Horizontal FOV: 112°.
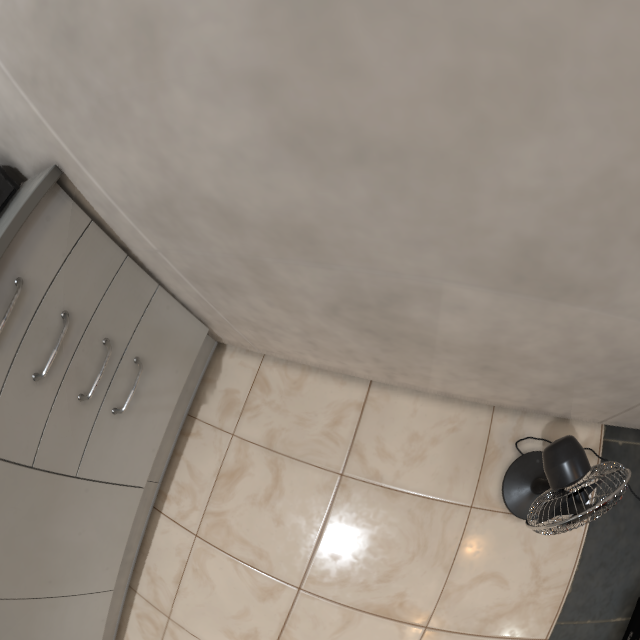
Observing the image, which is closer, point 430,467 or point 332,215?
point 332,215

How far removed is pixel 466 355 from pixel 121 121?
0.738 metres

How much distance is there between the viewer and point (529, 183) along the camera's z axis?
0.252 metres

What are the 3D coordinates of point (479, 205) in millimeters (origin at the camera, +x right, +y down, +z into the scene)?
(169, -121, 304)

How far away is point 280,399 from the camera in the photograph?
1.074 metres

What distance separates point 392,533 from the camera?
30.83 inches

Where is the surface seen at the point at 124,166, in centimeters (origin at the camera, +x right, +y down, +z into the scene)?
(-31.4, -24.7, 42.1)

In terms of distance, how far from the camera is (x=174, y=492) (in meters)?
0.996

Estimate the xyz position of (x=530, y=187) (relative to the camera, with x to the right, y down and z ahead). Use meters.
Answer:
(0.205, -0.129, 0.256)

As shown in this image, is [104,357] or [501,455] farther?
[501,455]

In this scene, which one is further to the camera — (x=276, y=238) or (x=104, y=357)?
(x=104, y=357)

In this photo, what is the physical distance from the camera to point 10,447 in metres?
0.459

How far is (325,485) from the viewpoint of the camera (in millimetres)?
902

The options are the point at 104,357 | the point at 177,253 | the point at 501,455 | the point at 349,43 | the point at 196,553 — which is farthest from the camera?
the point at 196,553

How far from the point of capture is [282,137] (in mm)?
311

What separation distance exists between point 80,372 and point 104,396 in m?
0.110

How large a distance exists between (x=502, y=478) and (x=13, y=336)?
4.198 feet

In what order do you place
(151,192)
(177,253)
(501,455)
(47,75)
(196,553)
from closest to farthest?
(47,75)
(151,192)
(177,253)
(501,455)
(196,553)

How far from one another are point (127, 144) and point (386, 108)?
0.369m

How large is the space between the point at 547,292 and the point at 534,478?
65.5cm

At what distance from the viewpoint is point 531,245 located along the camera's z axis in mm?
319

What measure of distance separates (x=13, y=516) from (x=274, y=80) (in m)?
1.004

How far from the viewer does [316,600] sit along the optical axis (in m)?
0.725
